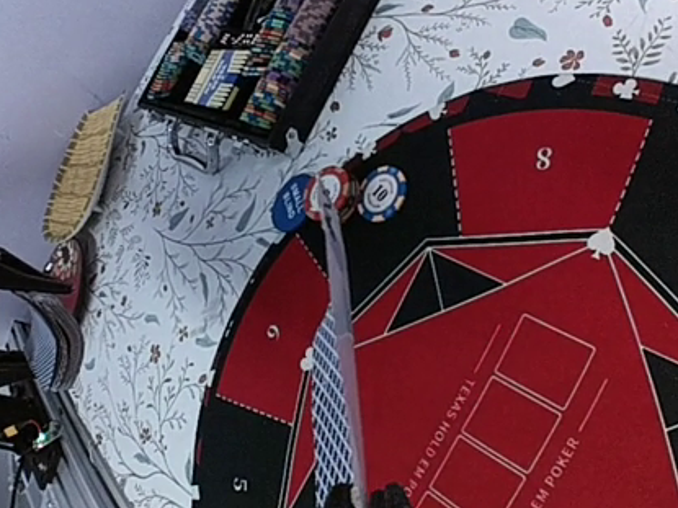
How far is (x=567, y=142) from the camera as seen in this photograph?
0.979 ft

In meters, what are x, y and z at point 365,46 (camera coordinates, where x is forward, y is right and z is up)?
(0.443, 0.021, 0.173)

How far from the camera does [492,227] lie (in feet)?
1.033

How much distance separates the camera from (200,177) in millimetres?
540

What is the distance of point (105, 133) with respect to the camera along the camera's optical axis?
712 mm

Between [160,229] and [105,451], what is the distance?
9.36 inches

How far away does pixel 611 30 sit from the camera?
0.980 feet

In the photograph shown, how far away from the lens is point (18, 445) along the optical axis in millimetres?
596

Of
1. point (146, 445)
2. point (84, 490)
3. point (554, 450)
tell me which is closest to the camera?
point (554, 450)

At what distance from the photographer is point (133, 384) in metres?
0.509

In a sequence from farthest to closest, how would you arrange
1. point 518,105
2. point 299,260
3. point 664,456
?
point 299,260
point 518,105
point 664,456

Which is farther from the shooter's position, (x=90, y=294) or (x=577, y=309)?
(x=90, y=294)

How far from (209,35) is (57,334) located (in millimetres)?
395

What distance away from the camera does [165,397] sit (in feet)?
1.539

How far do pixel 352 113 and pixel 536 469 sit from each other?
11.49 inches

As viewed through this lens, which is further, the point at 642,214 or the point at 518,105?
the point at 518,105

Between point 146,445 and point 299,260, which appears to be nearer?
point 299,260

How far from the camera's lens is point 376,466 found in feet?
1.032

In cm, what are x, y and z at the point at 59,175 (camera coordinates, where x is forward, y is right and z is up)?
(74.8, -41.3, 11.1)

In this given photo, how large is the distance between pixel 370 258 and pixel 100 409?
1.181 ft

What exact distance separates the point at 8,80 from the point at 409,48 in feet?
1.951

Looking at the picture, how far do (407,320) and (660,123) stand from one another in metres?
0.188

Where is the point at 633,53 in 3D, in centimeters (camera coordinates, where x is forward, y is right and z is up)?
(28.6, 17.6, 11.8)
